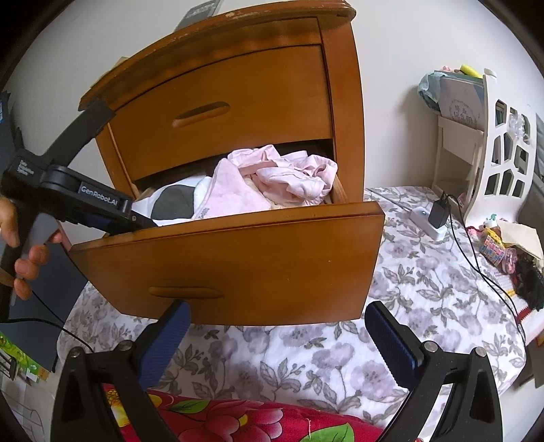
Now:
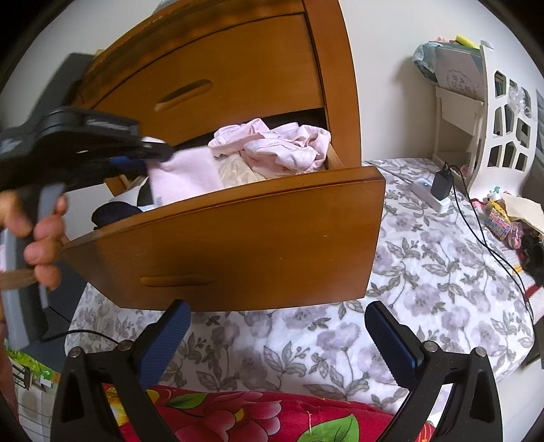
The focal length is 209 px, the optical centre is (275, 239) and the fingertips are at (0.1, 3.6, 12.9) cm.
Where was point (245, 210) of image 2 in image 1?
[259, 235]
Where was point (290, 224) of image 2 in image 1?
[298, 249]
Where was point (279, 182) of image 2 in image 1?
[292, 212]
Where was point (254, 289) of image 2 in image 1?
[256, 305]
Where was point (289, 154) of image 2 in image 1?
[299, 183]
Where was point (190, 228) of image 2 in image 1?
[205, 246]
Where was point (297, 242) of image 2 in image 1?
[303, 265]
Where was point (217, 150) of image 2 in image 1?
[230, 172]
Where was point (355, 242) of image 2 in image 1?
[355, 269]
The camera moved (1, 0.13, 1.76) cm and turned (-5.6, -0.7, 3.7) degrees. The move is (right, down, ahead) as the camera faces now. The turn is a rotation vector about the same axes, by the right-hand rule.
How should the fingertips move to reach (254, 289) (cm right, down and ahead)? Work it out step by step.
Same point in image 1: (256, 305)
Lens distortion: small
With the camera's turn undone = (256, 305) rotated by (5.6, 0.7, -3.7) degrees = (263, 284)
Parallax in x = 263 - 254 = 9 px, too small to triangulate
Estimated depth: about 19.5 cm
Right of the camera = (x - centre x) * depth / focal length = (254 - 275) * 19.5 / 209 = -2.0 cm
Down from the camera = (y - centre y) * depth / focal length = (289 - 239) * 19.5 / 209 = 4.7 cm
Offset = (right, down, depth) - fingertips = (-2.0, 4.7, 19.5) - (0.1, 3.6, 12.9) = (-2.1, 1.1, 6.6) cm
Between the fingers? no
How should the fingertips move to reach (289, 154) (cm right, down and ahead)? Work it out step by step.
Same point in image 1: (299, 183)
Lens distortion: small
With the camera's turn undone = (299, 183) rotated by (5.6, 0.7, -3.7) degrees = (298, 159)
Parallax in x = 298 - 289 = 9 px, too small to triangulate
Estimated depth: about 19.1 cm
Right of the camera: about 1.3 cm
Down from the camera: about -8.3 cm
Offset = (right, down, depth) - fingertips = (1.3, -8.3, 19.1) - (0.1, 3.6, 12.9) = (1.2, -11.9, 6.2) cm
Between the fingers? no
